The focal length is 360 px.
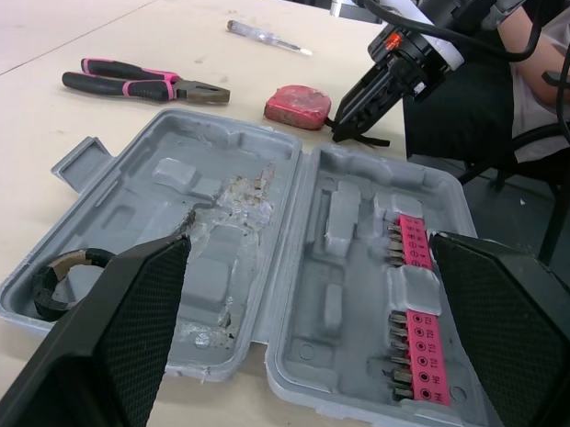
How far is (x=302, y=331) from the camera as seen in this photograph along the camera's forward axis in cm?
18.3

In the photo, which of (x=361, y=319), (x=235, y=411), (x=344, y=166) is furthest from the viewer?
(x=344, y=166)

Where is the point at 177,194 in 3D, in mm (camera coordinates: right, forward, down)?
(-73, 244, -13)

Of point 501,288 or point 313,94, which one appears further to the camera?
point 313,94

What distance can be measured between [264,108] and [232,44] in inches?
6.64

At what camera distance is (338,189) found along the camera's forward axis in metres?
0.26

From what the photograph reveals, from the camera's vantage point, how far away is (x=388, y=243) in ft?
0.79

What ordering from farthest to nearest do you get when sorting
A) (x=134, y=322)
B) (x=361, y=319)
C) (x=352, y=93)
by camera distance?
(x=352, y=93) > (x=361, y=319) > (x=134, y=322)

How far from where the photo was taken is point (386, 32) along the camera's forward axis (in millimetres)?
295

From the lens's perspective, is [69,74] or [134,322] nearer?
[134,322]

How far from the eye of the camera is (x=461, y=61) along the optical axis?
0.28 metres

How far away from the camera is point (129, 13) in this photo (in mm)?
509

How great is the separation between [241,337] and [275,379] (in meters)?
0.03

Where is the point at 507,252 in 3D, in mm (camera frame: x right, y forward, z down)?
(47, 77, 8)

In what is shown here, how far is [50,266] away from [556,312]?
0.21 m

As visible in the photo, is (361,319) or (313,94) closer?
(361,319)

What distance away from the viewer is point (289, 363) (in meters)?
0.16

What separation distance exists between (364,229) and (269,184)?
75 millimetres

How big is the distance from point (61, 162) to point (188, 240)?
0.521ft

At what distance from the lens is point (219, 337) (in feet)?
0.57

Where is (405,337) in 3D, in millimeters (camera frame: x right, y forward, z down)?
(62, 188, 64)

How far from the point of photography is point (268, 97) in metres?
0.39

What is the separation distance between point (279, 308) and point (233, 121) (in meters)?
0.17
